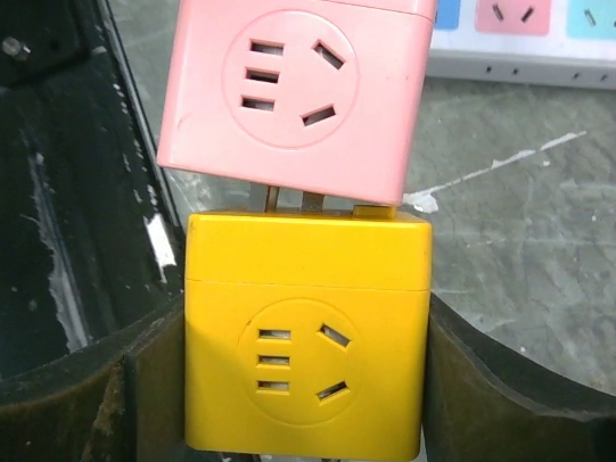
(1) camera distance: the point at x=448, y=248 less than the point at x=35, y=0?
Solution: Yes
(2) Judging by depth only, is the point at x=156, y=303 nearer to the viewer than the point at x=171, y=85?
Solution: No
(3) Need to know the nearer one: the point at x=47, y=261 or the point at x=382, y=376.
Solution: The point at x=382, y=376
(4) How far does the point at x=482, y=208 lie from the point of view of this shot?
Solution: Approx. 10.0 inches
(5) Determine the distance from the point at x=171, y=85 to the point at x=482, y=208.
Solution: Approx. 7.3 inches
